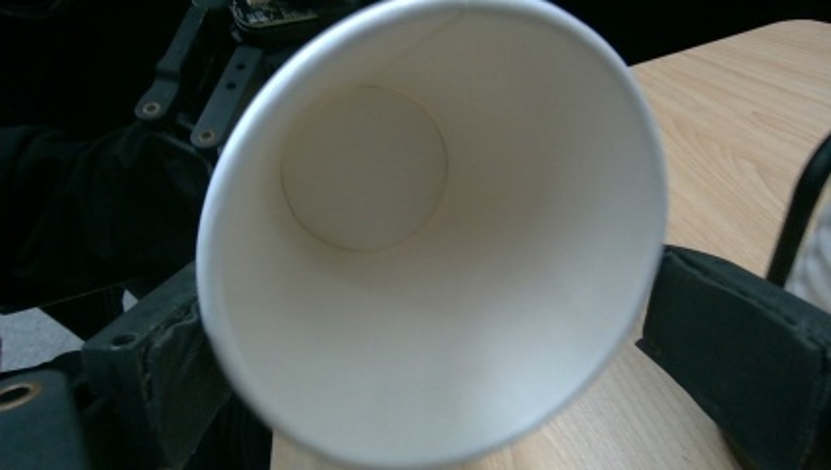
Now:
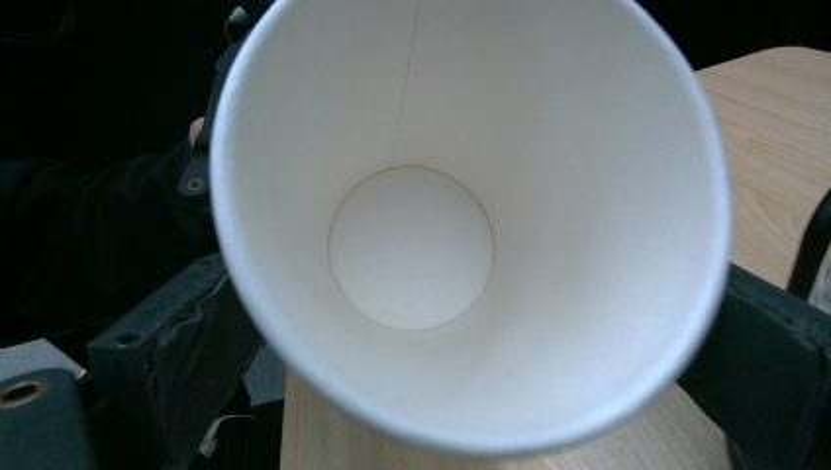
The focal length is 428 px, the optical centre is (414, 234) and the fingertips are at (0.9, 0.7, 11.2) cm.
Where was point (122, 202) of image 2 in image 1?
[119, 165]
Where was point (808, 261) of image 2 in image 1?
[798, 216]
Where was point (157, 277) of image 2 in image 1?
[155, 241]
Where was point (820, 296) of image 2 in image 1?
[809, 252]
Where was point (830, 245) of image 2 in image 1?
[822, 192]
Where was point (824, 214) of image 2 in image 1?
[819, 164]
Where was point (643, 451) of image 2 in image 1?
[631, 410]
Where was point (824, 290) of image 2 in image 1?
[814, 245]
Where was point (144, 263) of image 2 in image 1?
[141, 227]
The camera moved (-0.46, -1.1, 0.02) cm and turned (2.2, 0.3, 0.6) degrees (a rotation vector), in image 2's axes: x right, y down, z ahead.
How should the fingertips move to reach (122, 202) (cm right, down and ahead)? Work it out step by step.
Same point in image 1: (119, 165)
Lens distortion: small
Corrected for the turn = (119, 165) rotated by (-2.2, -0.3, -0.6) degrees = (117, 185)
Disparity in y = 185 - 202 = -17 px
Pixels from centre = 185 - 234 = -49 px
Depth = (focal length × move down - pixels from centre × move ahead) / disparity = (428 × (-1.1) - (-49) × 0.02) / (-17) = (-470.8 - (-0.98)) / (-17) = -469.82 / (-17) = 27.6 cm
Right of the camera ≈ -19.1 cm
Down from the camera ≈ -2.1 cm
Offset = (right, down, depth) - fingertips = (-19.1, -2.1, 27.6) - (0.9, 0.7, 11.2) = (-20.0, -2.8, 16.4) cm
Between the fingers? no
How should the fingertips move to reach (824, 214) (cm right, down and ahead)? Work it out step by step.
Same point in image 1: (819, 164)
Lens distortion: small
Corrected for the turn = (819, 164) rotated by (-2.2, -0.3, -0.6) degrees = (812, 177)
Disparity in y = 177 - 214 = -37 px
Pixels from centre = 177 - 234 = -57 px
Depth = (focal length × move down - pixels from centre × move ahead) / disparity = (428 × (-1.1) - (-57) × 0.02) / (-37) = (-470.8 - (-1.14)) / (-37) = -469.66 / (-37) = 12.7 cm
Right of the camera = (x - centre x) × depth / focal length = (824 - 414) × 12.7 / 428 = 12.2 cm
Down from the camera = (y - centre y) × depth / focal length = (214 - 234) × 12.7 / 428 = -0.6 cm
Offset = (right, down, depth) - fingertips = (12.2, -0.6, 12.7) - (0.9, 0.7, 11.2) = (11.3, -1.3, 1.5) cm
Between the fingers? no
